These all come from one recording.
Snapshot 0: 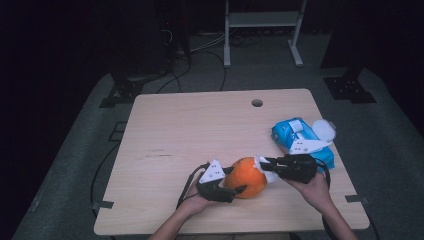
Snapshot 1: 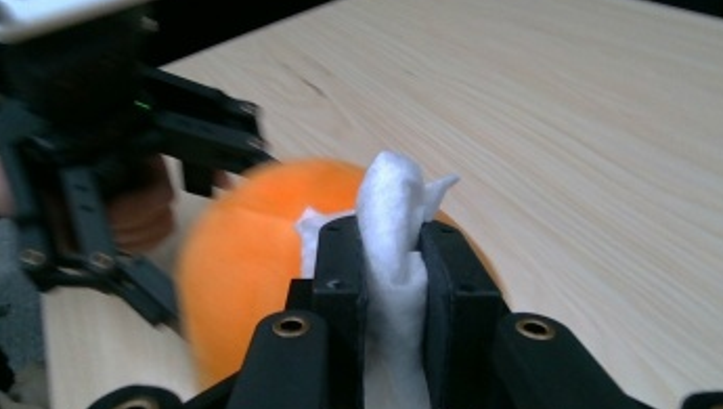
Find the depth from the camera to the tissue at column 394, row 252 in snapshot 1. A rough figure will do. 90 millimeters.
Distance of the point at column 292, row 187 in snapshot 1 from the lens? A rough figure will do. 136 millimeters.
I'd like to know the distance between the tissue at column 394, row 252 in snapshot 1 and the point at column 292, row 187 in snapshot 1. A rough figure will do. 55 millimeters.
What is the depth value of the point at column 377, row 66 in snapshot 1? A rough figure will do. 451 millimeters.
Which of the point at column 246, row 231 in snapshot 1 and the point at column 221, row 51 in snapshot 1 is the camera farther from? The point at column 221, row 51 in snapshot 1.
